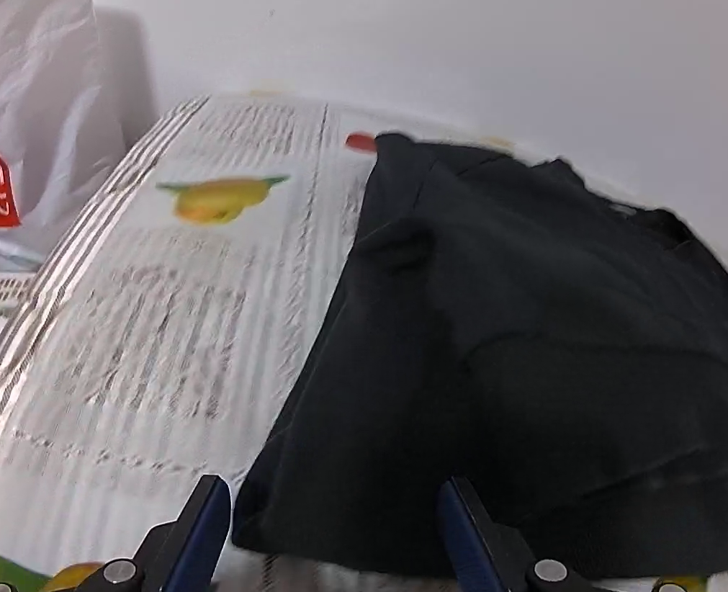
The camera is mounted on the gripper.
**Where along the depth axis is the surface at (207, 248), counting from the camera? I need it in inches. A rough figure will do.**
Around 9in.

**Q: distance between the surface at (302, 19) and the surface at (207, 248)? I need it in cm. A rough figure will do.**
The distance is about 30cm.

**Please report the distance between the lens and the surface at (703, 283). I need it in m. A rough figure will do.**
I'd estimate 0.34m.

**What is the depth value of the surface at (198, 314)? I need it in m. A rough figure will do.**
I'd say 0.19m.

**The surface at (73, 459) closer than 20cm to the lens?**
Yes

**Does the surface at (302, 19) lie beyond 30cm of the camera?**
Yes

